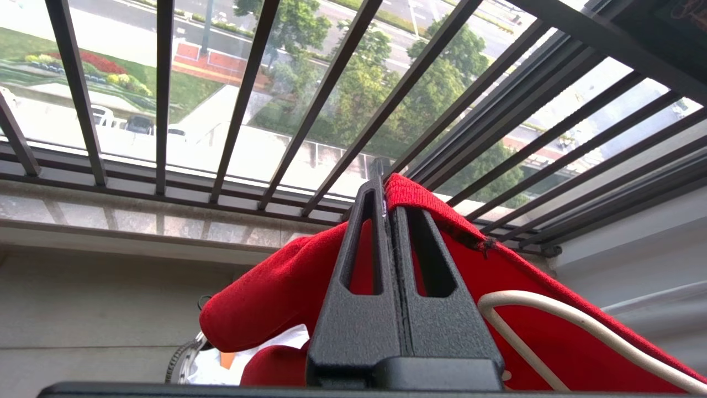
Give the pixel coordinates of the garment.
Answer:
(265, 299)

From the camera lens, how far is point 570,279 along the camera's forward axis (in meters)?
1.44

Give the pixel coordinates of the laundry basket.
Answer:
(175, 365)
